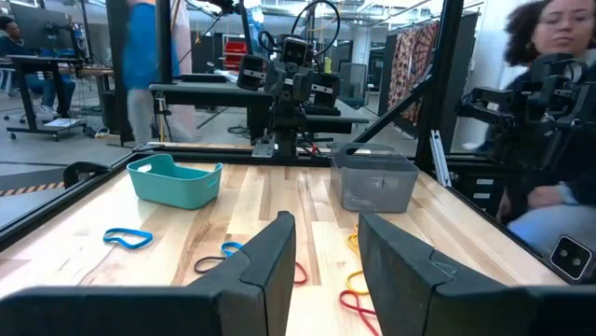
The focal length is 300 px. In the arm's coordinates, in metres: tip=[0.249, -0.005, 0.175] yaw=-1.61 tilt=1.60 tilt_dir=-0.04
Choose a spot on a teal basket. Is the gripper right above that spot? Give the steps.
Teal basket: pixel (177, 186)
Spot straight below the gripper: below the picture
Offset right in the picture ≈ -0.203 m
Offset up in the picture ≈ 0.360 m
Picture right, in the arm's axes = (cos(yaw), sin(yaw)) = (cos(-1.61), sin(-1.61)) = (-0.039, -0.999)
Picture up, in the arm's axes = (-sin(yaw), cos(yaw)) = (0.999, -0.039)
Move = offset right × picture right + offset up × picture up = -0.203 × (-0.039, -0.999) + 0.360 × (0.999, -0.039) = (0.368, 0.189) m
Target = tip + move = (0.249, -0.005) + (0.368, 0.189) = (0.617, 0.184) m
Length of the move = √(0.368² + 0.189²) = 0.414 m
Lined up (within 0.02 m)? 0.414 ≥ 0.02, so no
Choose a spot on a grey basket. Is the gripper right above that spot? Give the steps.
Grey basket: pixel (373, 174)
Spot straight below the gripper: below the picture
Offset right in the picture ≈ 0.121 m
Offset up in the picture ≈ 0.387 m
Picture right, in the arm's axes = (cos(yaw), sin(yaw)) = (cos(-1.61), sin(-1.61)) = (-0.039, -0.999)
Picture up, in the arm's axes = (-sin(yaw), cos(yaw)) = (0.999, -0.039)
Move = offset right × picture right + offset up × picture up = 0.121 × (-0.039, -0.999) + 0.387 × (0.999, -0.039) = (0.382, -0.136) m
Target = tip + move = (0.249, -0.005) + (0.382, -0.136) = (0.631, -0.141) m
Length of the move = √(0.382² + (-0.136)²) = 0.405 m
Lined up (within 0.02 m)? 0.405 ≥ 0.02, so no
